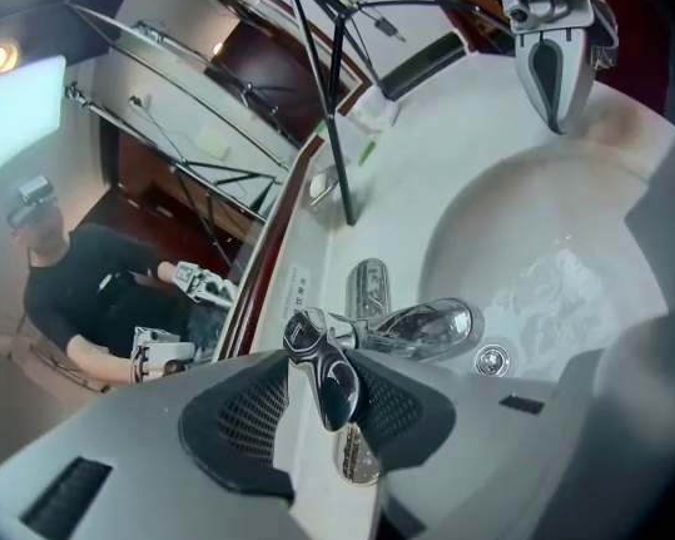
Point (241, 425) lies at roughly 0.06 m from the camera.
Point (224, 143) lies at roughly 0.61 m from the camera.
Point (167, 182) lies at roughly 1.22 m from the camera.
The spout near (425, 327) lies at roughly 0.11 m from the camera.
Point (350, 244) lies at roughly 0.34 m from the camera.
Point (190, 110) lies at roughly 0.47 m from the camera.
